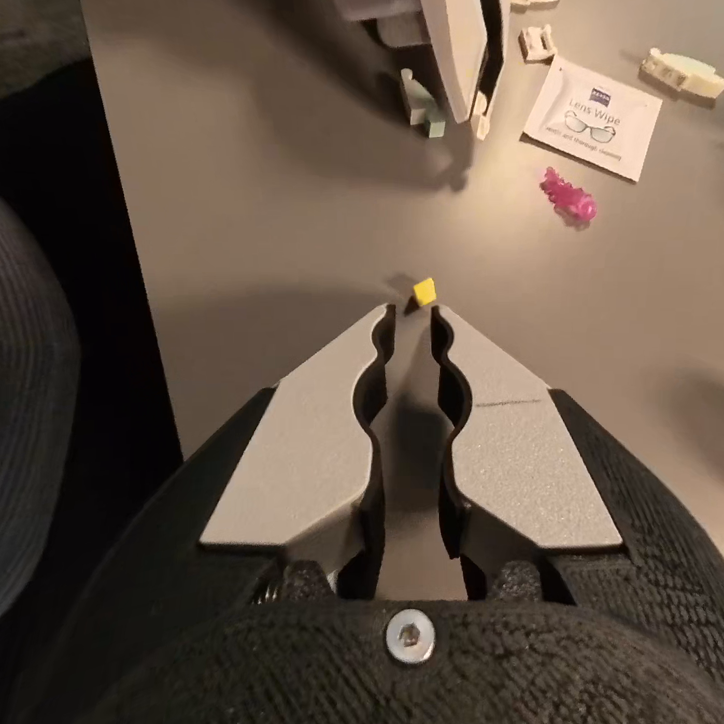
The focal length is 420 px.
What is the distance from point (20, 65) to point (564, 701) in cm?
145.9

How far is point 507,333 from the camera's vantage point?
153 mm

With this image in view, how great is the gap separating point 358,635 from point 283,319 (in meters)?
0.120

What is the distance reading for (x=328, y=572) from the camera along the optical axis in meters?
0.076

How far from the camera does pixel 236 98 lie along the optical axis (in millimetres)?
183

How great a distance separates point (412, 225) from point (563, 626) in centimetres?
14.6

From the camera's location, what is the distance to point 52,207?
270mm

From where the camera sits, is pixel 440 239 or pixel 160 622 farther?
pixel 440 239

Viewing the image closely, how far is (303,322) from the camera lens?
15.7 cm

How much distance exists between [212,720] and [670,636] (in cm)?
5.5

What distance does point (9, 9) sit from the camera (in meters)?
1.087

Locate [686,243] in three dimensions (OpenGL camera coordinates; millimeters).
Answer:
(138, 51, -159)

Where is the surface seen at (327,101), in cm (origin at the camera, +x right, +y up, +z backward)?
(-1.4, 11.4, -18.1)

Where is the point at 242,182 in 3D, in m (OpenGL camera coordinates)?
(-0.047, 0.073, -0.173)

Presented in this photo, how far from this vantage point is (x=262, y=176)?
0.568ft

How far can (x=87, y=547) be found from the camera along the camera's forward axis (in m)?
0.216

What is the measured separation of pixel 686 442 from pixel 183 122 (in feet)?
0.771

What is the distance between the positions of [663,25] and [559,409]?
0.236 m

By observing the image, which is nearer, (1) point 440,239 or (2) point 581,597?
(2) point 581,597

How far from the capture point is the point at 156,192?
172mm
